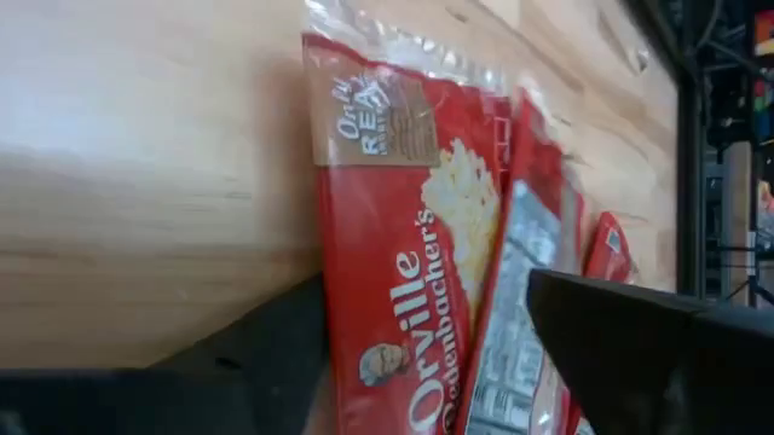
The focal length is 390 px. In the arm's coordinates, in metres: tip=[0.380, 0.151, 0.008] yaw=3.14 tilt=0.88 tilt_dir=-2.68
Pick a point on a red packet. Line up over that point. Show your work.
Red packet: pixel (398, 242)
Going straight down, the gripper lands at: (426, 290)
Offset right in the image ≈ -0.017 m
Offset up in the image ≈ 0.014 m
Image right, in the arm's axes = (cos(yaw), sin(yaw)) = (cos(3.14), sin(3.14)) = (-1.000, 0.002)
Image up, in the arm's axes = (-sin(yaw), cos(yaw)) = (-0.002, -1.000)
Move = offset right × image right + offset up × image up = -0.017 × (-1.000, 0.002) + 0.014 × (-0.002, -1.000) = (0.017, -0.014) m
New position = tip + move = (0.380, 0.151) + (0.017, -0.014) = (0.397, 0.137) m
Length of the move = √(0.017² + (-0.014)²) = 0.022 m
Already lined up (within 0.02 m)? 0.022 ≥ 0.02, so no
